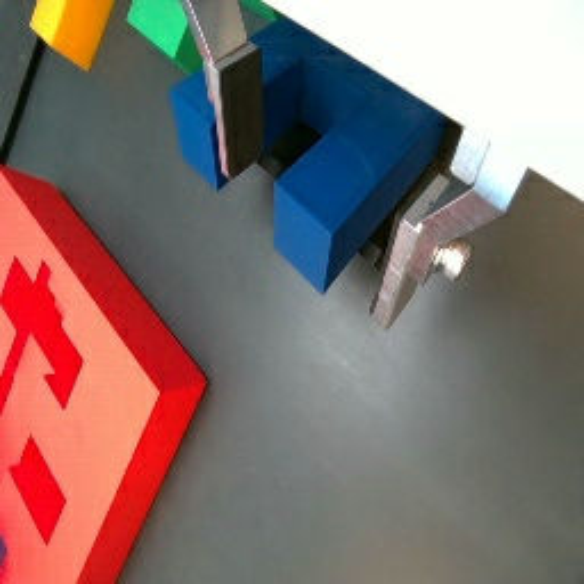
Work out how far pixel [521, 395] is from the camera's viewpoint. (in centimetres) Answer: Its depth is about 18.6 cm.
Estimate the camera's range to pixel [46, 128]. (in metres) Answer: Around 0.360 m.
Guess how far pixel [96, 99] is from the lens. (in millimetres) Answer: Somewhere near 331 mm.
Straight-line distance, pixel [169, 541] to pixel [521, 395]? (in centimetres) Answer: Around 25.2 cm.
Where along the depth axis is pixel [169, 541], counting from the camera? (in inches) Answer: That's 10.8 in.
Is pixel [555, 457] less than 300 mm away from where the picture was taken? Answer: Yes.
